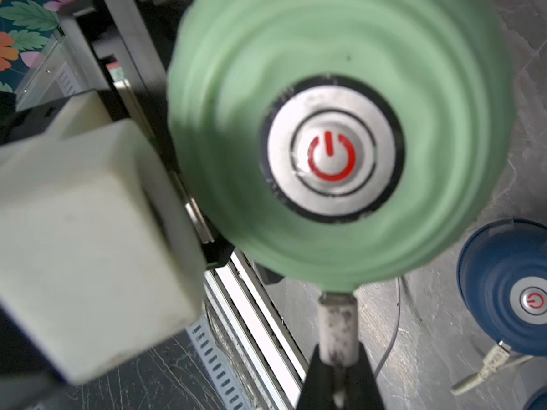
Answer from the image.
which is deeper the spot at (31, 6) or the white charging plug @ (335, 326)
spot at (31, 6)
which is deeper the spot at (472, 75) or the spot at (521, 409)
spot at (521, 409)
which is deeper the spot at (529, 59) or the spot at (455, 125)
spot at (529, 59)
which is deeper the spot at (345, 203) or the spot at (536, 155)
spot at (536, 155)
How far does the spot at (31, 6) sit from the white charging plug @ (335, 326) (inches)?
27.9
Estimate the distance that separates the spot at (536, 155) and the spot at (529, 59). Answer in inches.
3.6
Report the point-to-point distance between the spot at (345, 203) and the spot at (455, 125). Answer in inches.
1.1
